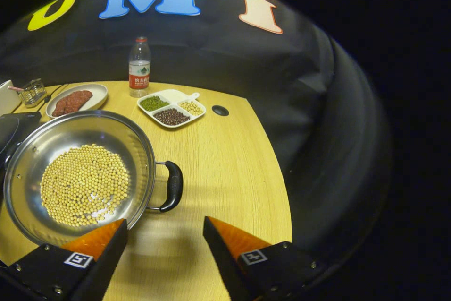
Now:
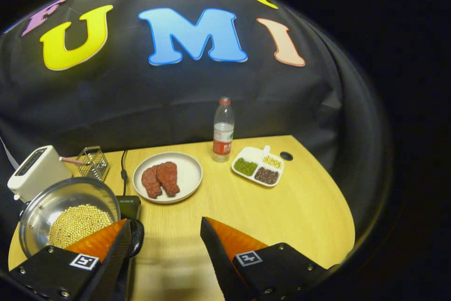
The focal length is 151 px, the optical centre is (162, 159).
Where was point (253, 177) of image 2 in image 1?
[152, 113]
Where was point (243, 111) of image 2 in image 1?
[183, 58]
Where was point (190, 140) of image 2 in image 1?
[123, 79]
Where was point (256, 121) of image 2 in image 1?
[198, 70]
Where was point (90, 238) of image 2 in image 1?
on the gripper
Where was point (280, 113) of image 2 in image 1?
[233, 69]
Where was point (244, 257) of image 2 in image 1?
on the gripper
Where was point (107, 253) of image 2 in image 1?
on the gripper
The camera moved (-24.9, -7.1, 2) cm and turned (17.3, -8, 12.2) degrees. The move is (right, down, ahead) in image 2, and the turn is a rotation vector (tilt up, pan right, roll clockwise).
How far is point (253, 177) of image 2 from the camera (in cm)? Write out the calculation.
Match in image 1: (152, 113)
Lens distortion: too large to triangulate
Depth ≈ 37.7 cm
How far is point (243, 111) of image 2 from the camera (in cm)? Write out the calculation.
Match in image 1: (183, 58)
Lens distortion: too large to triangulate
Depth ≈ 49.4 cm
